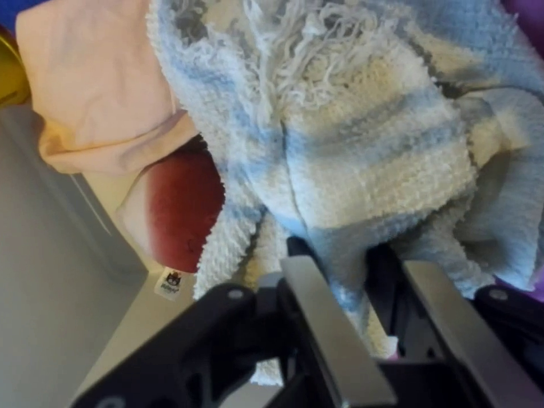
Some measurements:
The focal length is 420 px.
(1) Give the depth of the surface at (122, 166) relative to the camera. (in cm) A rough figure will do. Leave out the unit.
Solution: 23
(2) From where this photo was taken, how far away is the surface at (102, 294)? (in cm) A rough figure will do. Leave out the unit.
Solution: 31
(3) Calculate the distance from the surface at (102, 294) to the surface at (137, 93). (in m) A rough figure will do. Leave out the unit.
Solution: 0.17
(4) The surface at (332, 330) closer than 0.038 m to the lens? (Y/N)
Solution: N
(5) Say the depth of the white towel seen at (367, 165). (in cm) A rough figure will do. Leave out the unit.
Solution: 12
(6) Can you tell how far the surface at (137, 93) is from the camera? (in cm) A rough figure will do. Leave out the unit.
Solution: 20
